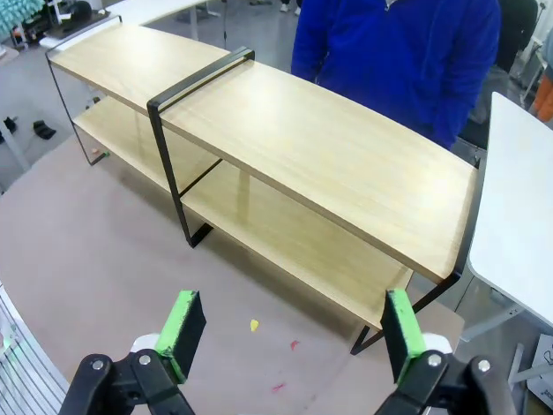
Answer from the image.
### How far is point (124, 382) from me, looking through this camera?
about 8 centimetres

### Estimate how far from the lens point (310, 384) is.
about 51 centimetres

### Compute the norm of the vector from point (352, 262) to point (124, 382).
about 43 centimetres

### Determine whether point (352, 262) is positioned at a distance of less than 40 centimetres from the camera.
no

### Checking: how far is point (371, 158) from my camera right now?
about 37 centimetres

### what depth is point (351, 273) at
about 47 centimetres

